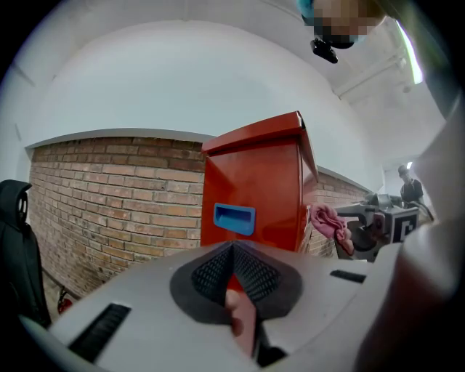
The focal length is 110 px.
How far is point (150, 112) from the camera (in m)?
0.369
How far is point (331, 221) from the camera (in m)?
0.160
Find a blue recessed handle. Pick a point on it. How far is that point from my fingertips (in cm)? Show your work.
Where the fingertips would meet: at (238, 236), depth ≈ 11.0 cm
Blue recessed handle: at (234, 216), depth ≈ 16.1 cm
Ahead = object depth − fingertip depth = 16.1 − 11.0 = 5.1 cm
Right of the fingertips ≈ -0.4 cm
Down from the fingertips ≈ -0.7 cm
Straight-line distance = √(ahead² + right² + down²) = √(5.1² + (-0.4)² + (-0.7)²) = 5.2 cm
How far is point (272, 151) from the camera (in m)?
0.126
